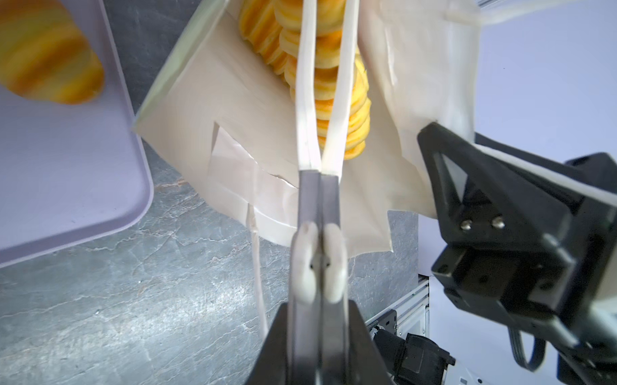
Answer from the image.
> Give the depth of the spot at pixel 561,277 relative to the camera. [cm] Digits only.
10.7
> Which one is less deep in the scene, the spot at pixel 45,374 or the spot at pixel 448,189?
spot at pixel 448,189
> Camera-to-spot at pixel 366,114 range, in cm? Digits only.
15.1
> Tell which is farther away: the spot at pixel 62,62 or the spot at pixel 577,170.
spot at pixel 62,62
> What's the depth to the spot at pixel 340,258, in cm? Digits only.
6.9
